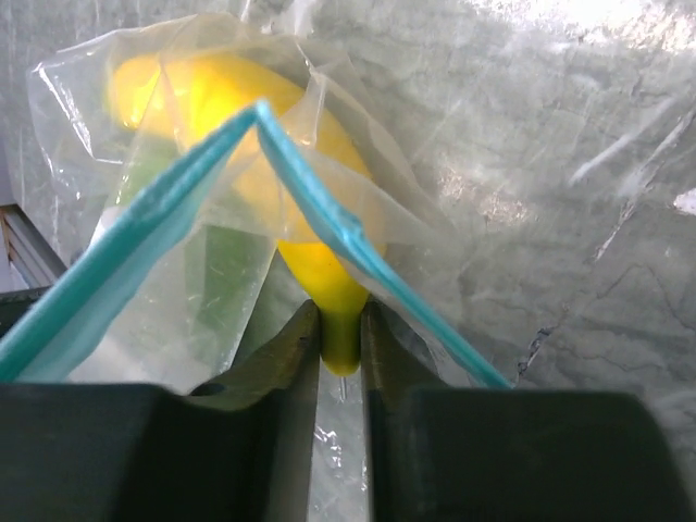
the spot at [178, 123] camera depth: 14 cm
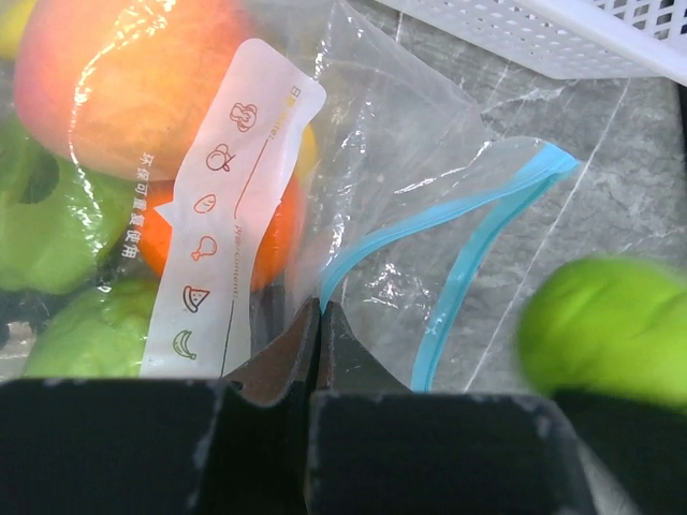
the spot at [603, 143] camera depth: 34 cm
